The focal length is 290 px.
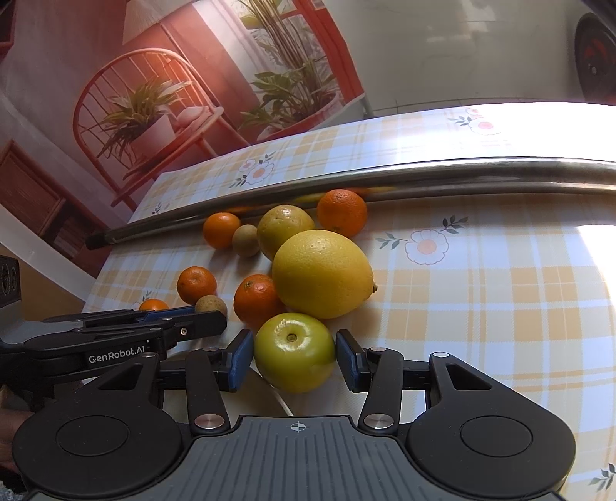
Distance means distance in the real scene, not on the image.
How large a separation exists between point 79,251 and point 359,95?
1.16 metres

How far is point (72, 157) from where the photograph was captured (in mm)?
617

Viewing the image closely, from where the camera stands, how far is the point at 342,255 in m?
0.16

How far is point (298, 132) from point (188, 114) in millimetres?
381

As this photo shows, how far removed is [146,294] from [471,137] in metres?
0.40

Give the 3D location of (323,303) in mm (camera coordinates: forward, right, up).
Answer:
(163, 16, -19)

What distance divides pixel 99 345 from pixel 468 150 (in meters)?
0.31

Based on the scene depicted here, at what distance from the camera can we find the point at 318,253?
6.36 inches

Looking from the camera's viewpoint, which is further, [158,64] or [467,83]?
[467,83]

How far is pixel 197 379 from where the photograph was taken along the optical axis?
3.02 inches

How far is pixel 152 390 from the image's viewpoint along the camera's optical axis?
69mm

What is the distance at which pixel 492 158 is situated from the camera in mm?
160

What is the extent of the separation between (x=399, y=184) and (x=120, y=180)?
86.1 cm

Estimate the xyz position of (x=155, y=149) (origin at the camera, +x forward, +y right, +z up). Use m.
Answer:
(0.744, -0.422, 0.363)

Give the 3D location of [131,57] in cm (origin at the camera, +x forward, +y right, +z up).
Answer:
(53.3, -45.3, 58.6)

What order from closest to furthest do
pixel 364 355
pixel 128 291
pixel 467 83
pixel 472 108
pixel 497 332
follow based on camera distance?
pixel 364 355, pixel 497 332, pixel 472 108, pixel 128 291, pixel 467 83

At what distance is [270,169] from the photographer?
33.3cm

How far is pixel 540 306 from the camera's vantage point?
0.12 meters

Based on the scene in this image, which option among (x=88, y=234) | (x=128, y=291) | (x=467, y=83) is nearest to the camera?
(x=128, y=291)

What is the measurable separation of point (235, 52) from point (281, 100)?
0.23 meters

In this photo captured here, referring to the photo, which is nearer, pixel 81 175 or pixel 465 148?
pixel 465 148

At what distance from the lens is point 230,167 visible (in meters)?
0.39

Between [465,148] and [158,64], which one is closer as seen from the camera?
[465,148]
